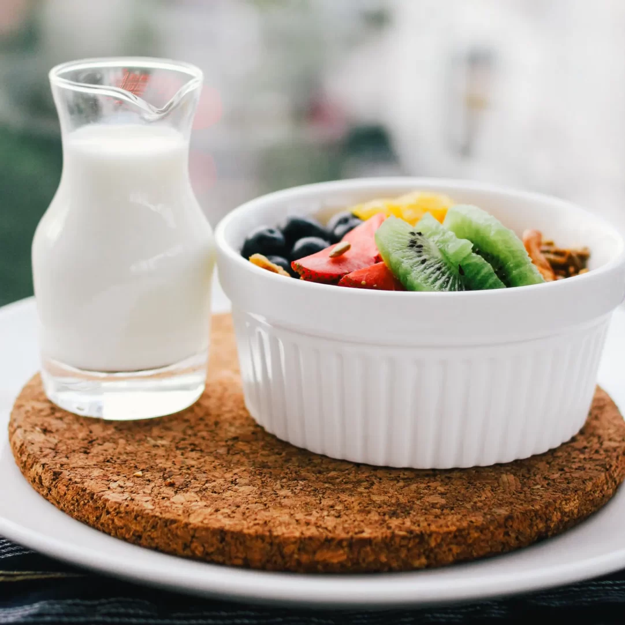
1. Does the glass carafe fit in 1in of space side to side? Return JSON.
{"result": false}
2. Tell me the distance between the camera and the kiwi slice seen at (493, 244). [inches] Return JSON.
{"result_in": 14.5}
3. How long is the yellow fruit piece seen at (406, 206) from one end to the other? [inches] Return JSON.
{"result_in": 1.5}
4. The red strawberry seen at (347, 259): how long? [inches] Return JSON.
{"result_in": 1.2}
